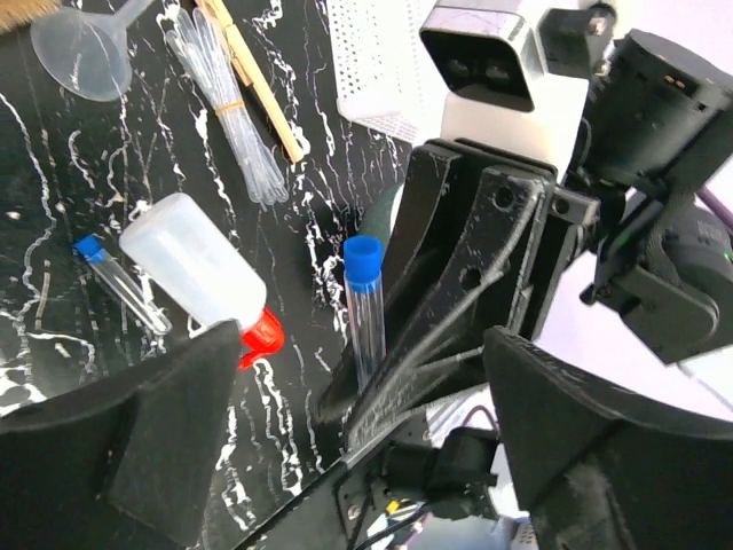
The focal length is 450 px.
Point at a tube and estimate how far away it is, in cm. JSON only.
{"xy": [103, 264], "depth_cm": 30.6}
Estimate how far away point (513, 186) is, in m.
0.16
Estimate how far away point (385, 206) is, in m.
0.50
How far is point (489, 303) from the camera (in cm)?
19.0
